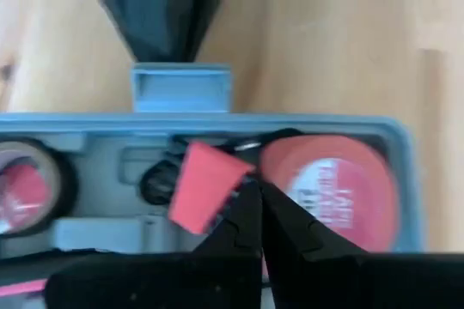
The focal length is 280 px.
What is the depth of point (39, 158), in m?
0.116
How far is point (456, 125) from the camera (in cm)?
14.5
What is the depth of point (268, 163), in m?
0.117
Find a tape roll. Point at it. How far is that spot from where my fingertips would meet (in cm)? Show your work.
Where the fingertips would meet: pixel (262, 203), depth ≈ 10.9 cm
Tape roll: pixel (326, 168), depth ≈ 11.5 cm
Forward = object depth - fingertip depth = 11.5 - 10.9 = 0.6 cm
Right of the fingertips ≈ 2.7 cm
Down from the fingertips ≈ -1.3 cm
Total distance = sqrt(forward^2 + right^2 + down^2) = sqrt(0.6^2 + 2.7^2 + (-1.3)^2) = 3.1 cm
